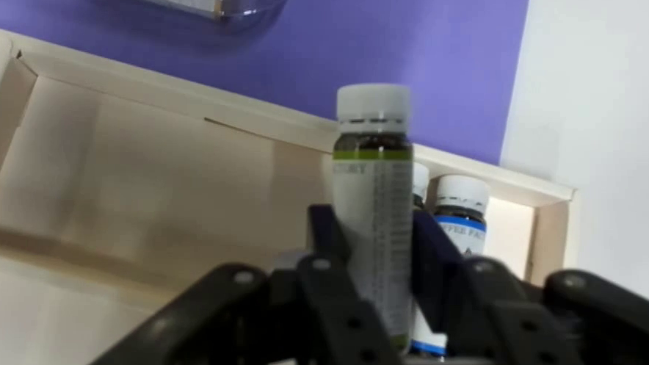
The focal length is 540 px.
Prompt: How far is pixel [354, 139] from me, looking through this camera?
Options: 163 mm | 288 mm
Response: 163 mm

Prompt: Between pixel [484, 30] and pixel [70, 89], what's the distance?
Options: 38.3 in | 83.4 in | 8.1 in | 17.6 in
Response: 8.1 in

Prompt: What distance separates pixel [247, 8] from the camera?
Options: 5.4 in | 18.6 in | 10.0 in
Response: 10.0 in

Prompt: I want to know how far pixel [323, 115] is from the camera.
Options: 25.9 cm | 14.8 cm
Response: 25.9 cm

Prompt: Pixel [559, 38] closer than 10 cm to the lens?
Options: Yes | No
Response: No

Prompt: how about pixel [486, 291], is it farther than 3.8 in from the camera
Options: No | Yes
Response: Yes

